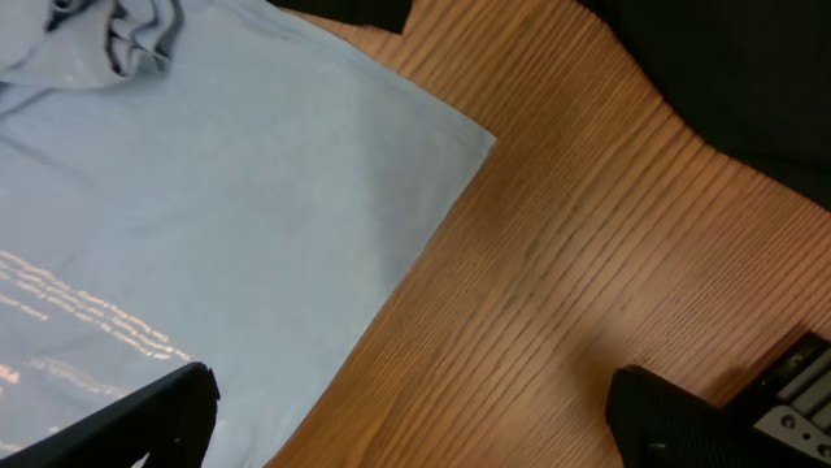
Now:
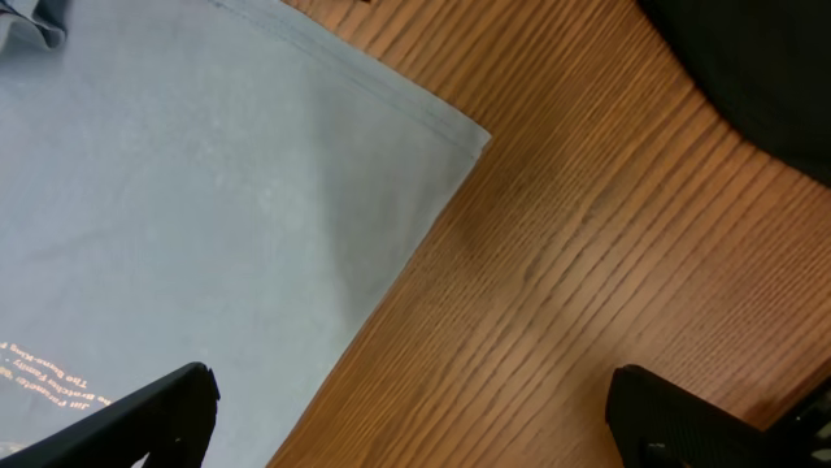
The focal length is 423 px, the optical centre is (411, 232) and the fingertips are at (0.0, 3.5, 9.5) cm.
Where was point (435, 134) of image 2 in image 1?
[451, 138]
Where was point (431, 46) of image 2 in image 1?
[450, 67]
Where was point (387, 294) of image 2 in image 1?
[411, 269]
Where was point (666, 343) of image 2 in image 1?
[647, 314]
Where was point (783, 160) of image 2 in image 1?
[740, 160]
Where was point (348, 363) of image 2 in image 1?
[378, 327]
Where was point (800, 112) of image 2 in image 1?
[750, 121]
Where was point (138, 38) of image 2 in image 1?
[223, 64]
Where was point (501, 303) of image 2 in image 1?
[506, 277]
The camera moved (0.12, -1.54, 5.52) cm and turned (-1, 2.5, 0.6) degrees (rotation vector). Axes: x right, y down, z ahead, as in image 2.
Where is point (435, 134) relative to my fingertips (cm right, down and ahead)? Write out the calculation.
Same point in image 1: (451, 138)
Lens distortion: small
With the camera's turn undone = (451, 138) rotated by (1, -2.5, -0.6) degrees = (432, 130)
Shift in y = 130 - 134 = -4 px, too small to triangulate
Estimated depth ≈ 21.8 cm
Right of the camera = (x - centre x) × depth / focal length = (435 - 411) × 21.8 / 423 = 1.2 cm
Down from the camera = (y - centre y) × depth / focal length = (134 - 232) × 21.8 / 423 = -5.1 cm
From the fingertips = (right, down, depth) - fingertips = (1.2, -5.1, 21.8) - (0.0, 3.5, 9.5) = (1.2, -8.6, 12.3) cm
Would closing now pinch that exact spot? no
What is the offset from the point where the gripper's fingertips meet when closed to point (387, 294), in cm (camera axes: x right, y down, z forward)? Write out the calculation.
Same point in image 1: (411, 269)
Lens distortion: small
With the camera's turn undone = (411, 269) rotated by (1, -2.5, -0.6) degrees = (393, 262)
Shift in y = 262 - 294 = -32 px
Pixels from centre = 262 - 232 = 30 px
Depth = (focal length × move down - pixels from centre × move ahead) / shift = (423 × (-1.54) - 30 × 5.52) / (-32) = (-651.42 - 165.6) / (-32) = -817.02 / (-32) = 25.5 cm
Right of the camera = (x - centre x) × depth / focal length = (387 - 411) × 25.5 / 423 = -1.4 cm
Down from the camera = (y - centre y) × depth / focal length = (294 - 232) × 25.5 / 423 = 3.7 cm
From the fingertips = (right, down, depth) - fingertips = (-1.4, 3.7, 25.5) - (0.0, 3.5, 9.5) = (-1.4, 0.2, 16.0) cm
Would closing now pinch that exact spot? no
